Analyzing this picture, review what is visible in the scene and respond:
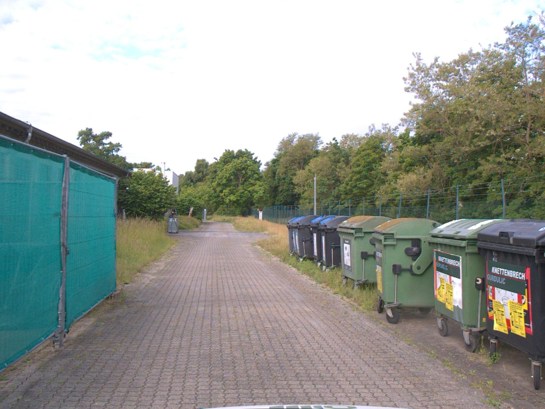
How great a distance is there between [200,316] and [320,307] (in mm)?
2123

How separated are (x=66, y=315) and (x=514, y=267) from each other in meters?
4.71

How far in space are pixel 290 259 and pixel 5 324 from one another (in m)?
14.1

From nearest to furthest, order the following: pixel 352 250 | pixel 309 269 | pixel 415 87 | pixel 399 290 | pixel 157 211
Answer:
1. pixel 399 290
2. pixel 352 250
3. pixel 309 269
4. pixel 157 211
5. pixel 415 87

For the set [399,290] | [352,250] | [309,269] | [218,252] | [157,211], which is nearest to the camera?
[399,290]

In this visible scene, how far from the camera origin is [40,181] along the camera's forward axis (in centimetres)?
520

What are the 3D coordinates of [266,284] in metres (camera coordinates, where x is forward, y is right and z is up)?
(11.87, -0.12, -1.64)

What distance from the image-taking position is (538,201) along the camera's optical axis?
35.0 m

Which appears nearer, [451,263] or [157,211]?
[451,263]

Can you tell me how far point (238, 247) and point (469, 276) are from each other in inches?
881

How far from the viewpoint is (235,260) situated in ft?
61.3

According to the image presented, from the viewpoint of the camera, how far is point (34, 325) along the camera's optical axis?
5.17 metres

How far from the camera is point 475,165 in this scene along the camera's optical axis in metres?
45.3

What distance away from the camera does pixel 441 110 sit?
159ft

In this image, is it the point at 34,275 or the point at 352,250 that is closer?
the point at 34,275

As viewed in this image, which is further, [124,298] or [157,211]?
[157,211]

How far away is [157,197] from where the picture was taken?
118ft

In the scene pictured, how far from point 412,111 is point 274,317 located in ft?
134

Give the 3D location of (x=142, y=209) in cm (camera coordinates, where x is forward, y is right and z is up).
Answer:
(3572, -842, -29)

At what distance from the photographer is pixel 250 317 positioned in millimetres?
7845

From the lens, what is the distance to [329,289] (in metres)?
11.4

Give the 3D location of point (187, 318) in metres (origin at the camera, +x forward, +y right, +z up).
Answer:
(7.78, -1.20, -1.54)

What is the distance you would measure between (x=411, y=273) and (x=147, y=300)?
4483 mm
